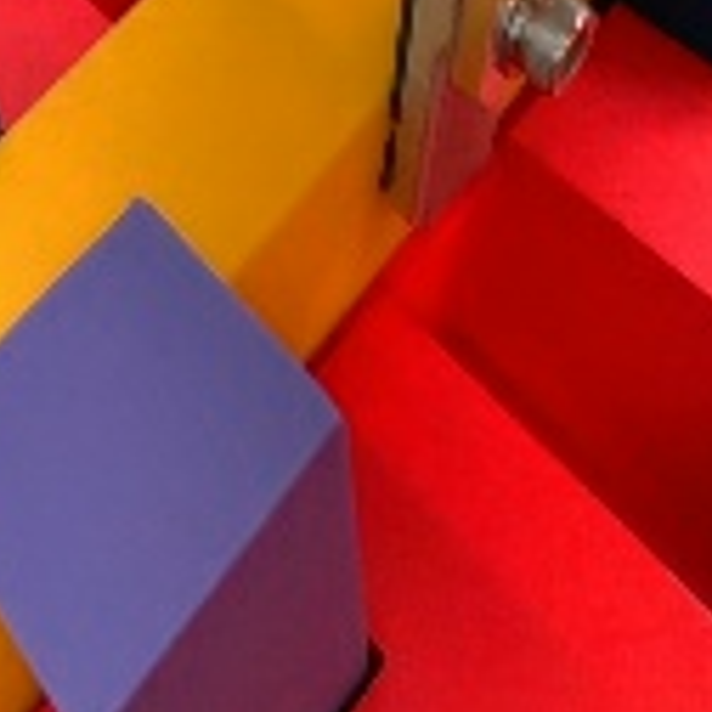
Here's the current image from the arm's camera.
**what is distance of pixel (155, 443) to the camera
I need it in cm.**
8.0 centimetres.

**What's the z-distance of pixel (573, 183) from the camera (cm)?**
15.7 centimetres.

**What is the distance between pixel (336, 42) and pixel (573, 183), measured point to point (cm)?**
5.3 centimetres.

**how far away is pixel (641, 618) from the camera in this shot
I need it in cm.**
12.8 centimetres.

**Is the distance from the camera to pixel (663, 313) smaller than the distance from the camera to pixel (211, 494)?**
No.

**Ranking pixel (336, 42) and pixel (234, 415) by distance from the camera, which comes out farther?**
Pixel (336, 42).

